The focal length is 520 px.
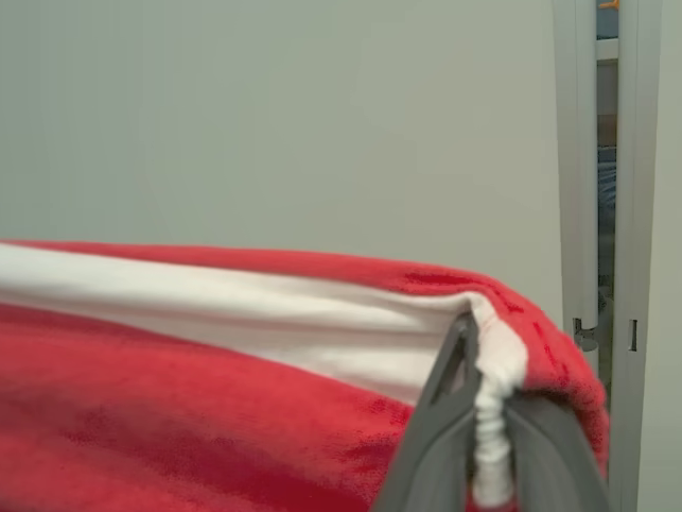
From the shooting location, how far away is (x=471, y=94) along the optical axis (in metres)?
0.476

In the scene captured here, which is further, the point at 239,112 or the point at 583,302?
the point at 239,112

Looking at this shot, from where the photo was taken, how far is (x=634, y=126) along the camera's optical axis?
419mm

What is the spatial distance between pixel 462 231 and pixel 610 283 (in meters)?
0.156

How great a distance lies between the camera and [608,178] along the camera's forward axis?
444 mm

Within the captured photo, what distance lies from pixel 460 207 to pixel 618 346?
214 millimetres

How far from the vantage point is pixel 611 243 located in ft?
1.500

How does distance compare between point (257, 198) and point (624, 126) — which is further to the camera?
point (257, 198)

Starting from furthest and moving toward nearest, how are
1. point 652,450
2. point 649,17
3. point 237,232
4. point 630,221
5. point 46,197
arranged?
point 46,197, point 237,232, point 652,450, point 630,221, point 649,17

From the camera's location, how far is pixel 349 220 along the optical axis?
22.38 inches

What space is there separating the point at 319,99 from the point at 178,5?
171 mm

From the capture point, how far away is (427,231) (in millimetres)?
533

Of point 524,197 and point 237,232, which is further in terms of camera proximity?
point 237,232

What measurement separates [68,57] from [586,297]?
24.31 inches

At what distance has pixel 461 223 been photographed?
516mm

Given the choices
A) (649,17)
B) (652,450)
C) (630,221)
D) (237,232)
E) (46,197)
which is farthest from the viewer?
(46,197)

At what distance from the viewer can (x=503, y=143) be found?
47.5cm

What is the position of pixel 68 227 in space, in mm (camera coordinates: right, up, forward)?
(-328, 33, 740)

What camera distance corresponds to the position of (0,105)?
2.380 feet

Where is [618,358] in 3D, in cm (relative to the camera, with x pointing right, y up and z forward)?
(27.9, -10.4, 48.0)

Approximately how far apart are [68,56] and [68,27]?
1.22 inches

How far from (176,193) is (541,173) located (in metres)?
0.410

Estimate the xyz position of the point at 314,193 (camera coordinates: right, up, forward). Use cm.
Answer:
(-2.5, 6.5, 57.7)
